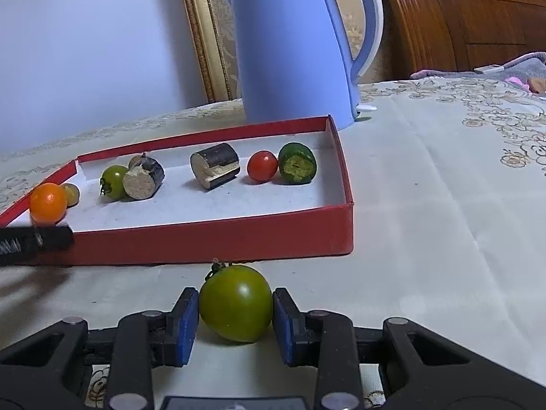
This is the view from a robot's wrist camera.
<question>Which of these is closer to the viewer: the blue kettle located at (299, 43) or the patterned tablecloth located at (456, 188)?</question>
<answer>The patterned tablecloth</answer>
<question>Which of these is closer to the viewer: the red tomato located at (263, 166) or the tray located at (219, 244)?</question>
<answer>The tray</answer>
<question>Which of these is closer to the viewer: the orange tomato located at (48, 203) or the wooden headboard located at (504, 19)?</question>
<answer>The orange tomato</answer>
<question>From the camera, how far is the small green tomato located at (114, 179)? Roughly is fine.</question>
<answer>Approximately 345 mm</answer>
<question>Is the red tomato located at (263, 166) more than 37 mm wide, edge to edge? Yes or no?</question>
<answer>No</answer>
